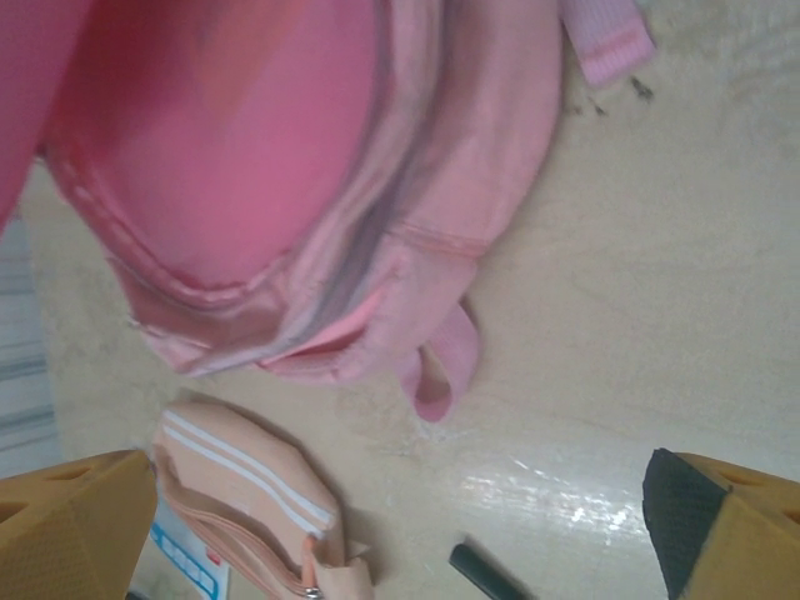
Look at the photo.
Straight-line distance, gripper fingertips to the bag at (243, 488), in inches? approx. 12.9 inches
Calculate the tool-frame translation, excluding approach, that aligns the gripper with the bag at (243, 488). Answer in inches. left by 4.8 inches, down by 9.0 inches
